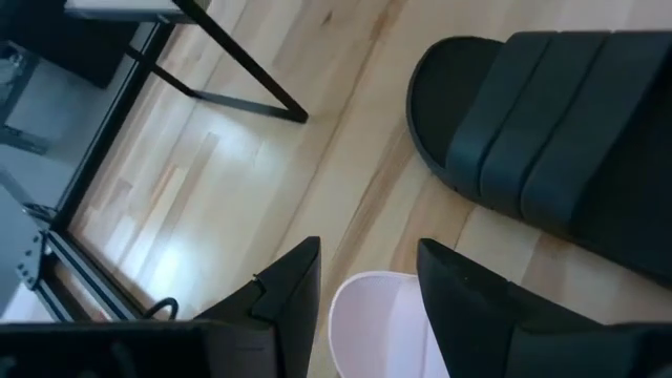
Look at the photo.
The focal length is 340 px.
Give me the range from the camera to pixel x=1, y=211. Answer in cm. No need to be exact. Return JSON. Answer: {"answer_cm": 256}
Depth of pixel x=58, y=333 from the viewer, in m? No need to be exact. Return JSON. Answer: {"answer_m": 0.03}
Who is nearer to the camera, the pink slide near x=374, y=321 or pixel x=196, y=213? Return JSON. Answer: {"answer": "pink slide near x=374, y=321"}
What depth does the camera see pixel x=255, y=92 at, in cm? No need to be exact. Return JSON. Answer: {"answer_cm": 38}
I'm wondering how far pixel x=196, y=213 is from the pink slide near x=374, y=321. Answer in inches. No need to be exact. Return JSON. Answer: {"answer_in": 9}
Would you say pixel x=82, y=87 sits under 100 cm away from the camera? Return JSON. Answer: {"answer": false}
